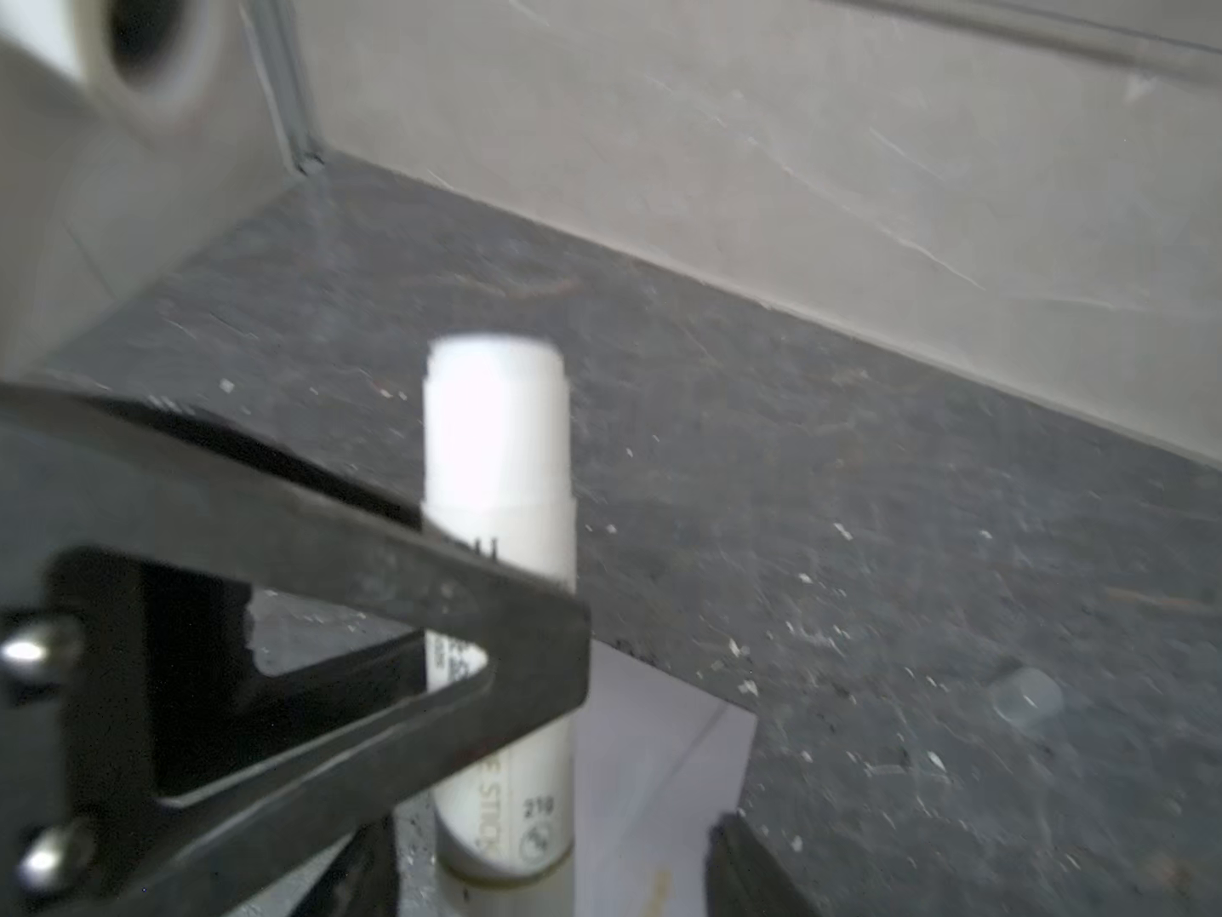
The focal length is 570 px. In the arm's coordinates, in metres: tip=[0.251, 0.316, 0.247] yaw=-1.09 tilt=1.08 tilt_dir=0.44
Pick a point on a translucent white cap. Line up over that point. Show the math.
Translucent white cap: at (497, 381)
Spot straight below the gripper: (548, 838)
Gap right in the image ~ -0.010 m
Gap up in the image ~ 0.049 m
Image right, in the arm's axes = (cos(yaw), sin(yaw)) = (cos(-1.09), sin(-1.09)) = (0.462, -0.887)
Image up, in the arm's axes = (-sin(yaw), cos(yaw)) = (0.887, 0.462)
Move = gap right * image right + gap up * image up = -0.010 * (0.462, -0.887) + 0.049 * (0.887, 0.462) = (0.039, 0.032) m
New position = tip + move = (0.251, 0.316) + (0.039, 0.032) = (0.290, 0.348) m
Distance to move = sqrt(0.039**2 + 0.032**2) = 0.050 m
Lined up to begin with (within 0.02 m)? 0.050 >= 0.02, so no
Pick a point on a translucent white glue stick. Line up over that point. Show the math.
Translucent white glue stick: at (497, 505)
Spot straight below the gripper: (548, 838)
Gap right in the image ~ -0.011 m
Gap up in the image ~ 0.036 m
Image right, in the arm's axes = (cos(yaw), sin(yaw)) = (cos(-1.09), sin(-1.09)) = (0.462, -0.887)
Image up, in the arm's axes = (-sin(yaw), cos(yaw)) = (0.887, 0.462)
Move = gap right * image right + gap up * image up = -0.011 * (0.462, -0.887) + 0.036 * (0.887, 0.462) = (0.027, 0.026) m
New position = tip + move = (0.251, 0.316) + (0.027, 0.026) = (0.278, 0.342) m
Distance to move = sqrt(0.027**2 + 0.026**2) = 0.037 m
Lined up to begin with (within 0.02 m)? 0.037 >= 0.02, so no
